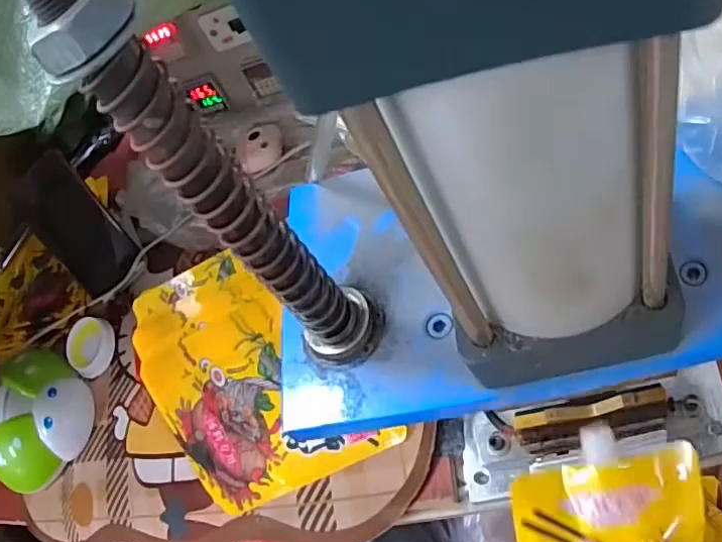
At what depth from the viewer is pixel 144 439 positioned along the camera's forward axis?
0.567 m

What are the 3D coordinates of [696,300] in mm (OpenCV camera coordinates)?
(121, 11, 200)

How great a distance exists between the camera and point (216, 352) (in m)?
0.499

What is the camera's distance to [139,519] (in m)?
0.537

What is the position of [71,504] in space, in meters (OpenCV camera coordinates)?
(-0.329, 0.237, 0.580)

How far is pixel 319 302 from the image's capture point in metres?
0.225

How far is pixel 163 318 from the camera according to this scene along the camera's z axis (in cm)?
51.6

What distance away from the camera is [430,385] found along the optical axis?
229 mm

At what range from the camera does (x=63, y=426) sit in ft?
1.939

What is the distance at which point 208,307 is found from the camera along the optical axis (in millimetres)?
513

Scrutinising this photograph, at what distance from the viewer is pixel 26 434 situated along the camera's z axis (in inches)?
23.34

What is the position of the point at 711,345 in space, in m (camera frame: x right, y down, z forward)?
(0.122, 0.027, 0.192)
